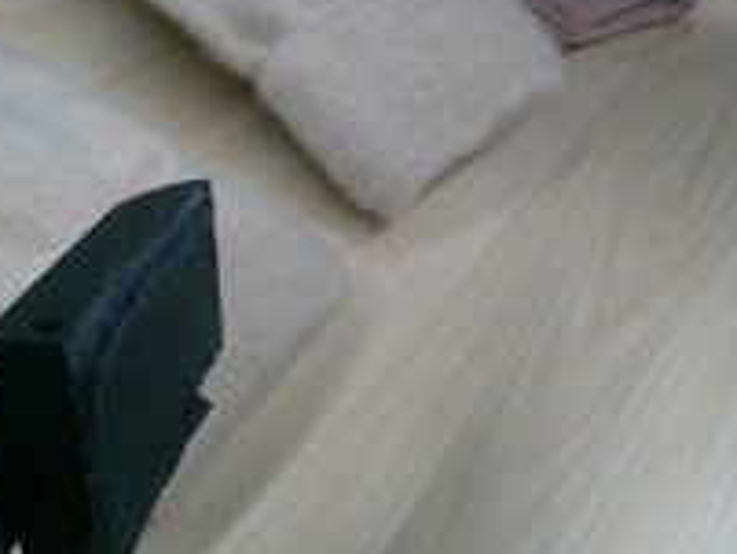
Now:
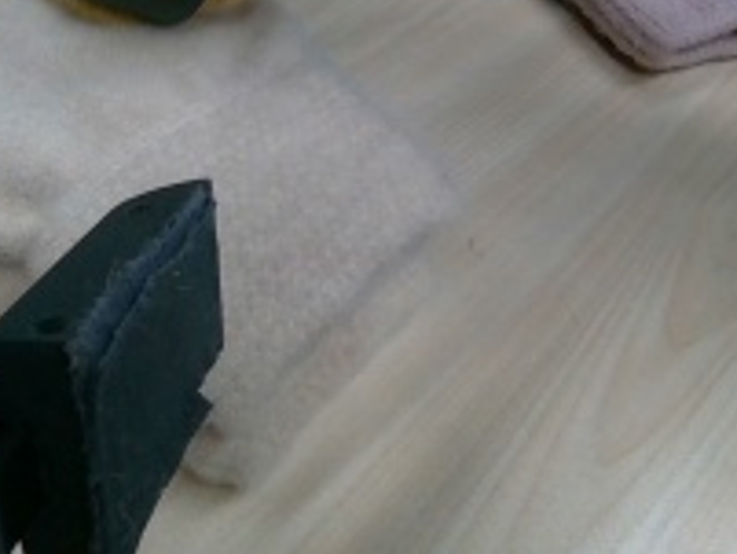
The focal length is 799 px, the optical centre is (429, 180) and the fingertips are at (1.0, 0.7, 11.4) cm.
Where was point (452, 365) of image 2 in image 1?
[372, 373]
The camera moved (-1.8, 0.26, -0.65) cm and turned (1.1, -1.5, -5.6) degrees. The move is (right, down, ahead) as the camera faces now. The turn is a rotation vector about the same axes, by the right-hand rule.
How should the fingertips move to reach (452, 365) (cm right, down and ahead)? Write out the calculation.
Match in image 1: (372, 373)
Lens distortion: small
Without the rotation = (372, 373) rotated by (-1.1, 1.5, 5.6) degrees = (373, 383)
Shift in x = 373 - 452 = -79 px
Pixels from centre = 373 - 429 = -56 px
Depth = (focal length * move right - pixels from centre * move ahead) / shift = (799 * (-1.8) - (-56) * (-0.65)) / (-79) = (-1438.2 - 36.4) / (-79) = -1474.6 / (-79) = 18.7 cm
Right of the camera = (x - centre x) * depth / focal length = (452 - 429) * 18.7 / 799 = 0.5 cm
Down from the camera = (y - centre y) * depth / focal length = (365 - 180) * 18.7 / 799 = 4.3 cm
Offset = (right, down, depth) - fingertips = (0.5, 4.3, 18.7) - (1.0, 0.7, 11.4) = (-0.5, 3.6, 7.3) cm
Between the fingers? no
